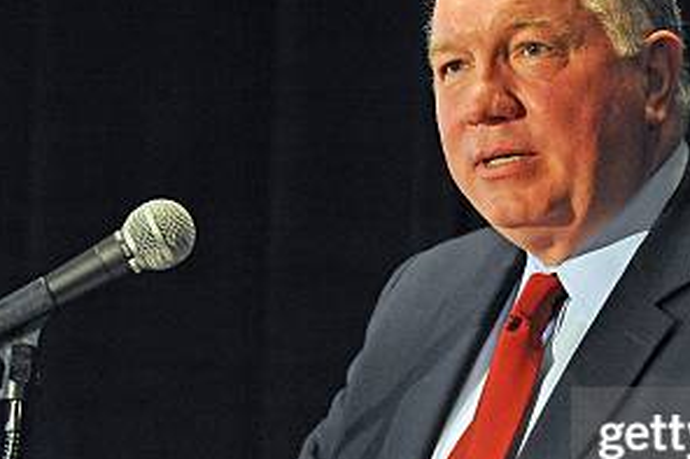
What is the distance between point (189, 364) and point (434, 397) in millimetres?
2386

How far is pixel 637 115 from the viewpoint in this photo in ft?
17.0

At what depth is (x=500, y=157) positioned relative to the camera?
5093 millimetres

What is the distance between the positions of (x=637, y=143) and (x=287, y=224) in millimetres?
2320

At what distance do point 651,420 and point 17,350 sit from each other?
2.21 feet

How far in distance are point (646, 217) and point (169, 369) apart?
2475 millimetres

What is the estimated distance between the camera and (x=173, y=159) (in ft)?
25.0

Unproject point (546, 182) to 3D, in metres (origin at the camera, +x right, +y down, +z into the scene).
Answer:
(0.24, -0.05, 5.08)

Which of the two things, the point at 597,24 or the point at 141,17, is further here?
the point at 141,17

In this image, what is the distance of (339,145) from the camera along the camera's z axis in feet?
24.4

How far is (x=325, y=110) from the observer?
7460mm

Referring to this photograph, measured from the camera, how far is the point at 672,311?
4.79m

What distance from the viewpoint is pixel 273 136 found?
24.7ft

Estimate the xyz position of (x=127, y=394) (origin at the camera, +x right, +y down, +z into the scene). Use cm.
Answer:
(-38, 29, 753)

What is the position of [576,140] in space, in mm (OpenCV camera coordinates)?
(270, -103, 5076)

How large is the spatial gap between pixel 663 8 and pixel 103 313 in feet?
8.34

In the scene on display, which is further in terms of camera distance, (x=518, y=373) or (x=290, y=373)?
(x=290, y=373)

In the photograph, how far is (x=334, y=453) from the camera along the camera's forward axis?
5385 mm

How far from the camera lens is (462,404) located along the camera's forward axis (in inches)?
203

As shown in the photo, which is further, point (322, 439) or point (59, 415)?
point (59, 415)

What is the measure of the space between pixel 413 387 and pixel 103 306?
239 centimetres
